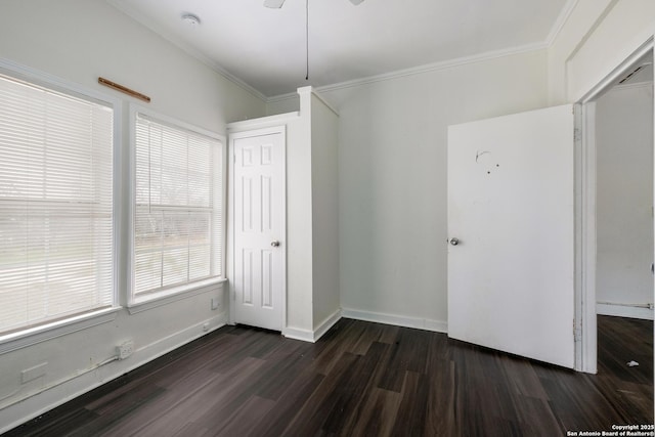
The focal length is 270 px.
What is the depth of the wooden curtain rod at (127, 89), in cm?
206.6
